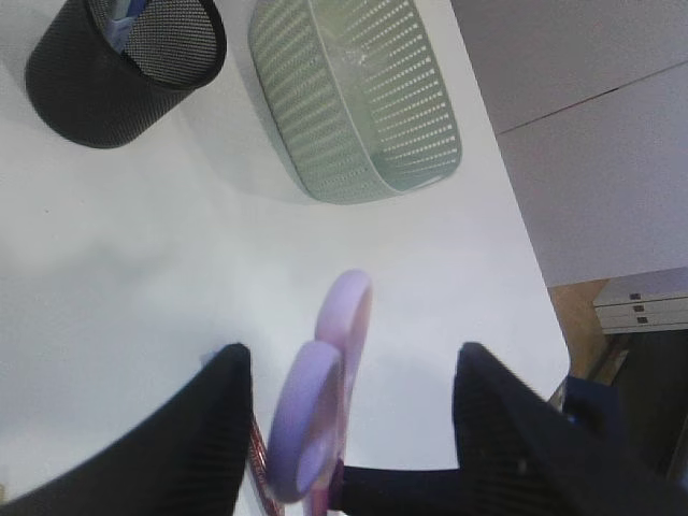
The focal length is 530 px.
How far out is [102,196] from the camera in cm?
34.9

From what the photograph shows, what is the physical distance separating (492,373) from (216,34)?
287 mm

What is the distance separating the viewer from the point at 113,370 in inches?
13.00

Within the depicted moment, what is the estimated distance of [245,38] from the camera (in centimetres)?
46.5

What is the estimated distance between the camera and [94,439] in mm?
315

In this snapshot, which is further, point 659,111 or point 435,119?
point 659,111

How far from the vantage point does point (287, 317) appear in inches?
17.06

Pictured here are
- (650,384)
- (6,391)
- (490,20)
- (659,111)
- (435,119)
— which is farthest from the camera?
(650,384)

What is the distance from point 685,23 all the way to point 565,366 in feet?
2.350

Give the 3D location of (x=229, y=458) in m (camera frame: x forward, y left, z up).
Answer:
(0.100, 0.022, -0.041)

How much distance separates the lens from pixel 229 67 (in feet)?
1.466

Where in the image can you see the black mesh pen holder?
[124, 66]

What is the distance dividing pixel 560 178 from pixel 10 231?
1179mm

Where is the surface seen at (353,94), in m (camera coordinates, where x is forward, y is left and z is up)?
(0.538, -0.008, 0.149)

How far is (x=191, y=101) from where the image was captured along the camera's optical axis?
41.3 centimetres

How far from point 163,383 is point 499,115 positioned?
1122 mm

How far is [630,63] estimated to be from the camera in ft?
3.557

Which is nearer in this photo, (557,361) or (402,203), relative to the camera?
(402,203)
